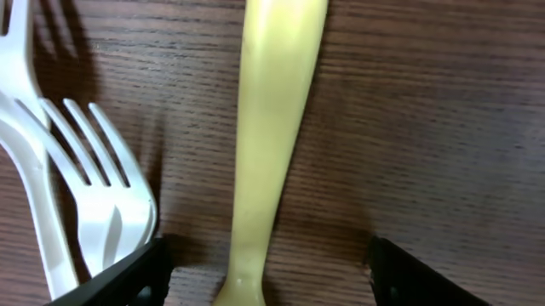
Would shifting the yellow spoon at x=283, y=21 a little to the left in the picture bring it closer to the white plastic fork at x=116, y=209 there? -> Yes
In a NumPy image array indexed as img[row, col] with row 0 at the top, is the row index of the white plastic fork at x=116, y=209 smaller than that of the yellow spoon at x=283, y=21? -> No
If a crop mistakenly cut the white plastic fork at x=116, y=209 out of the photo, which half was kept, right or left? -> Right
